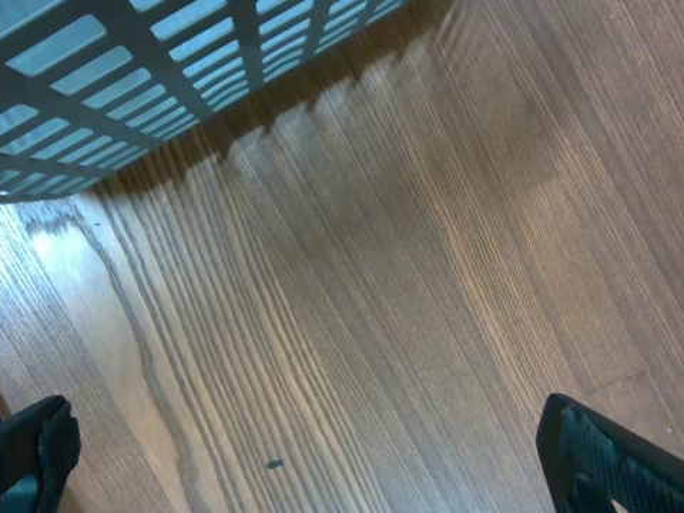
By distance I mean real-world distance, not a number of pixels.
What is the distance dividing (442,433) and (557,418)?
0.942ft

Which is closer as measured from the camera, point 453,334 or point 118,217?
point 118,217

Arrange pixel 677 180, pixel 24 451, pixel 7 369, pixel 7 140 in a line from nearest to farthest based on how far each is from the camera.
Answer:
1. pixel 24 451
2. pixel 7 140
3. pixel 7 369
4. pixel 677 180

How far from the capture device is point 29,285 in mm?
324

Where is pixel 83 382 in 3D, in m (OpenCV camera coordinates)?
(-0.193, 0.094, 0.330)

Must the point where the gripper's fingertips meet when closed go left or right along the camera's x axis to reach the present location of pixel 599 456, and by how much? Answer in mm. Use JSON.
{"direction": "right", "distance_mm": 50}

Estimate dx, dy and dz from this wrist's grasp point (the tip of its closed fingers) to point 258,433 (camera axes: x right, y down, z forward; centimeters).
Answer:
(-5.5, 10.0, 24.9)

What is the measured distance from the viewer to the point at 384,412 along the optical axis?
352 millimetres

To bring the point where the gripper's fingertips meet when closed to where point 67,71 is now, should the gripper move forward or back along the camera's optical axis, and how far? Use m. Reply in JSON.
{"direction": "forward", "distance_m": 0.039}

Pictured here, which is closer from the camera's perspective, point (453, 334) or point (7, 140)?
point (7, 140)

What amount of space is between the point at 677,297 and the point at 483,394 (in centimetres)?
16.6

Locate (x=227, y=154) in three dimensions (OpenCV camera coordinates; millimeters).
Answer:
(-84, -74, 333)

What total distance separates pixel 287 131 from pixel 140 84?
0.170 meters

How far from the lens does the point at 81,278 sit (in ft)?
1.073

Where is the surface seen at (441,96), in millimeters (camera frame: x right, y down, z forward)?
(72, -118, 346)

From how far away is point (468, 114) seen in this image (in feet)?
1.144

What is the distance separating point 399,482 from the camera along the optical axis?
0.355m

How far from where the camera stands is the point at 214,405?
340mm

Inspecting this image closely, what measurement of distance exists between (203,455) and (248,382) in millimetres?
66

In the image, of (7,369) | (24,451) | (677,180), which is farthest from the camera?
(677,180)

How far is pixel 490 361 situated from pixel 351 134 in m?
0.200

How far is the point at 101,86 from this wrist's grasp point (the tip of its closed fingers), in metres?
0.134

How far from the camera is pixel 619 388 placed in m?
0.368

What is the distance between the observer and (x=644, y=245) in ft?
1.199

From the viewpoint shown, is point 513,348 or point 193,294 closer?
point 193,294

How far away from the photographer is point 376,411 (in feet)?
1.152

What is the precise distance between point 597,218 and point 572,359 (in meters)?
0.109
